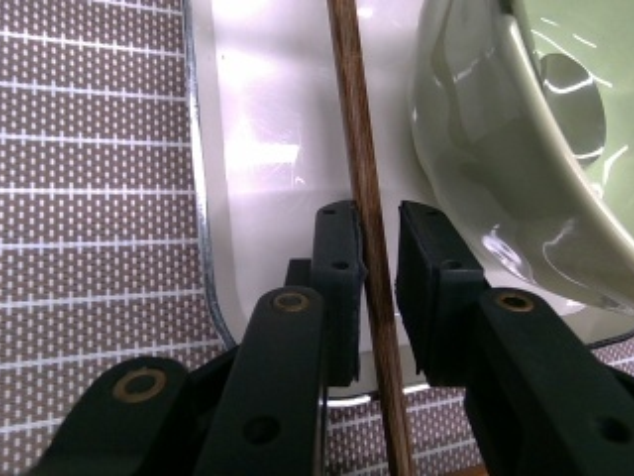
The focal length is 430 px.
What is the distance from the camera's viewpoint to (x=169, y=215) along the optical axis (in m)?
0.109

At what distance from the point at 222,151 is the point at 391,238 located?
50mm

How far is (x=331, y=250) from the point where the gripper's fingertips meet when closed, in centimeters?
3.2

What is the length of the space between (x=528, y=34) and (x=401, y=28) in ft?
0.272

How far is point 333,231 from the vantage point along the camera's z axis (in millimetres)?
89

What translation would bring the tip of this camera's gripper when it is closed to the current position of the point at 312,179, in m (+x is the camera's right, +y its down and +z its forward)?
(-0.019, -0.018, 0.009)

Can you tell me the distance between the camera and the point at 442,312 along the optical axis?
0.247 feet

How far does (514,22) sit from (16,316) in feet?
0.359

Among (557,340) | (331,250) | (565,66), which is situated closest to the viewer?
(557,340)

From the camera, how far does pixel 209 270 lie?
0.108 metres

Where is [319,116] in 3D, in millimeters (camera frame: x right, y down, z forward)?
(1, -35, 124)

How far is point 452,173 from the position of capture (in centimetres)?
9.2

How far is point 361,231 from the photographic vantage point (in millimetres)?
92

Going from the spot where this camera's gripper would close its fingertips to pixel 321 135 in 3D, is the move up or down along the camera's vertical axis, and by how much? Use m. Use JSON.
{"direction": "up", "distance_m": 0.031}

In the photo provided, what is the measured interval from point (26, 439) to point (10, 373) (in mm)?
14

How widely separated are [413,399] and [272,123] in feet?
0.283

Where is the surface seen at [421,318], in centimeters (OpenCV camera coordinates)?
(2.0, 1.5, 8.0)

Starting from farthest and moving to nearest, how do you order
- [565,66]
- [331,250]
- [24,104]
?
[565,66]
[24,104]
[331,250]

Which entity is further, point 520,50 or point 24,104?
point 24,104

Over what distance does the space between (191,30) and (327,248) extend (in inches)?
3.01

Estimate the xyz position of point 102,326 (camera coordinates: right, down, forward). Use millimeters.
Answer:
(-48, 20, 99)

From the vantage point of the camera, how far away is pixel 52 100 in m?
0.106

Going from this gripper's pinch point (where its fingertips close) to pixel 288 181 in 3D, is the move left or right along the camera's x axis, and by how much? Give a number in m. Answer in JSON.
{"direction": "left", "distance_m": 0.026}

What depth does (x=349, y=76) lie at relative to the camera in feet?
0.307

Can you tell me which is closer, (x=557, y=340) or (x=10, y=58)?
(x=557, y=340)

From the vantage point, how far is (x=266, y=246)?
11.3cm

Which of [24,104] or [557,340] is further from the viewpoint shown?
[24,104]
